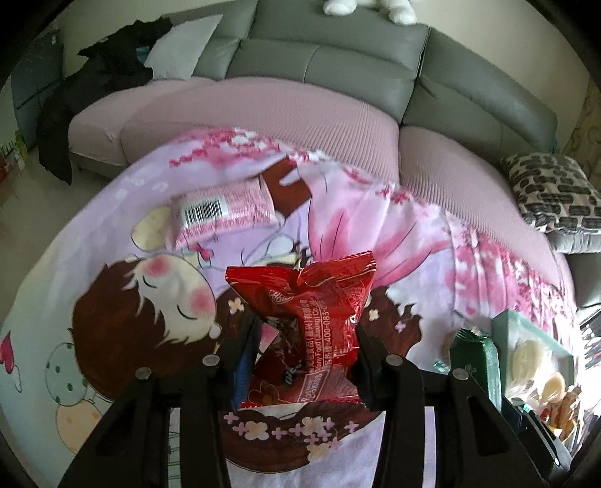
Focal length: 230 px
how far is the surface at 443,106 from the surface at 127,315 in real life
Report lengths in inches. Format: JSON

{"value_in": 40}

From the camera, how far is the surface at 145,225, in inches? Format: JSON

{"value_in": 8}

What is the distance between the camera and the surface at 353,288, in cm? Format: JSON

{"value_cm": 10}

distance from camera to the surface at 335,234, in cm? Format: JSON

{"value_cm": 23}

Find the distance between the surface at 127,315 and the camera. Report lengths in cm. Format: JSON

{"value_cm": 15}

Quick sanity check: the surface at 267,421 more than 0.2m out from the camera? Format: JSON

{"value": false}

